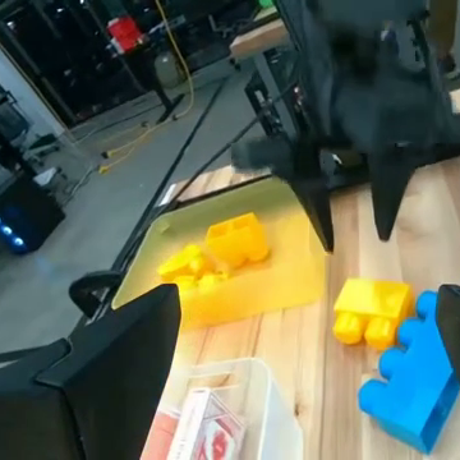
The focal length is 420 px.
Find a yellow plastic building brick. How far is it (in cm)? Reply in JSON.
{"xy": [376, 302], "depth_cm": 37.4}
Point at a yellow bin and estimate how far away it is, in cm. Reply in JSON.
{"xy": [279, 283], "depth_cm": 43.1}
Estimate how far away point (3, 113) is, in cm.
428.7
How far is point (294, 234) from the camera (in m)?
0.555
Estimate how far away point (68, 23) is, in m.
4.606
